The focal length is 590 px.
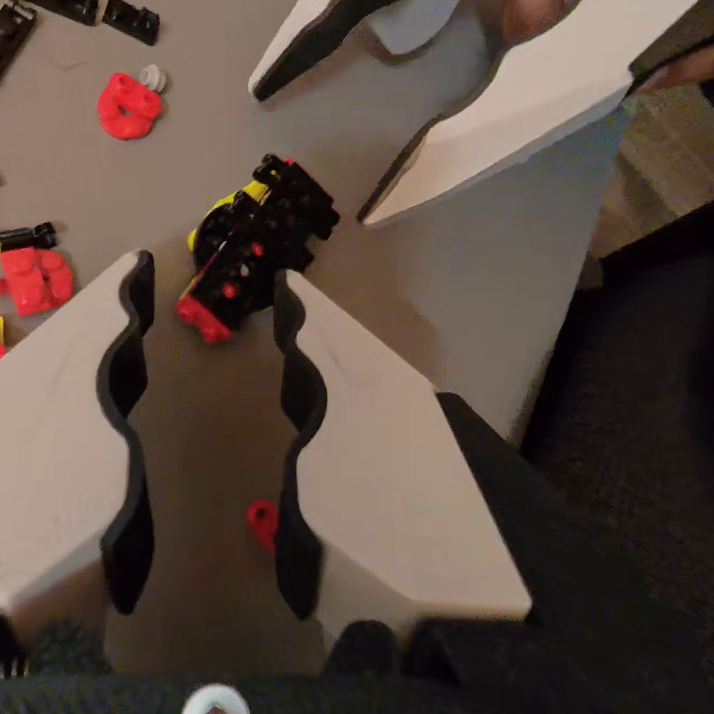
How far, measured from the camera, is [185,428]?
0.509 feet

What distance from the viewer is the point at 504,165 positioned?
154 millimetres

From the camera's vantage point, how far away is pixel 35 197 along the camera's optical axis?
13.6 centimetres

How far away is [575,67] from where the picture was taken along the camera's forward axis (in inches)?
5.61

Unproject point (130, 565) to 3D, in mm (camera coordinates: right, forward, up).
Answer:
(-28, 69, -26)

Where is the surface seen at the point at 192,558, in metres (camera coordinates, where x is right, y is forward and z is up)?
(-0.045, 0.152, -0.053)

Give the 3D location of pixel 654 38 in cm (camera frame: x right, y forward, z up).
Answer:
(6.1, 14.1, 7.0)

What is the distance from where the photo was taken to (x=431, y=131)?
0.474ft

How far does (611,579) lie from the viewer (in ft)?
0.249

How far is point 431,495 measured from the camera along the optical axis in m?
0.081

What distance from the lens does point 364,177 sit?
20.7 cm

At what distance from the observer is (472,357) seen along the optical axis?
0.749 feet
